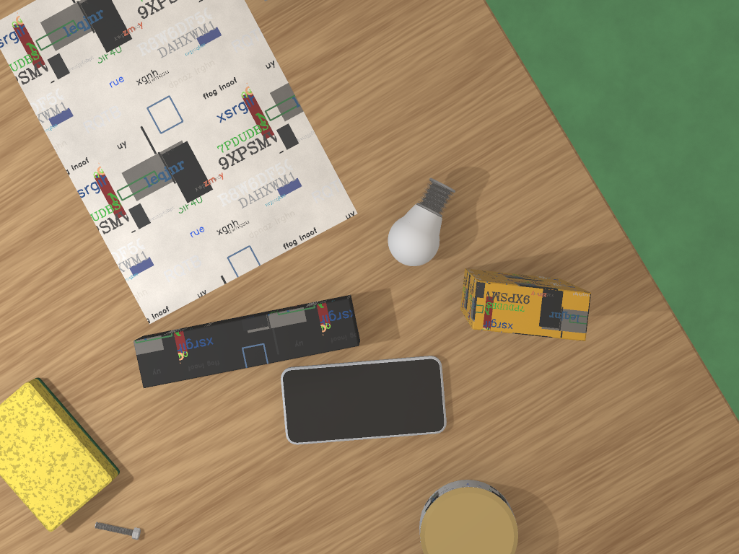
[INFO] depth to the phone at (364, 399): 100 centimeters
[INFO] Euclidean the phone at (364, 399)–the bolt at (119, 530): 25 centimeters
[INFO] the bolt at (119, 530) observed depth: 102 centimeters
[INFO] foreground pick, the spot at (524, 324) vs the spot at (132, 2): the spot at (524, 324)
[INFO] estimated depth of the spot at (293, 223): 100 centimeters
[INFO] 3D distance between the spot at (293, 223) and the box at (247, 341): 11 centimeters
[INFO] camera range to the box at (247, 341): 97 centimeters
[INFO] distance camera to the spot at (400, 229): 96 centimeters
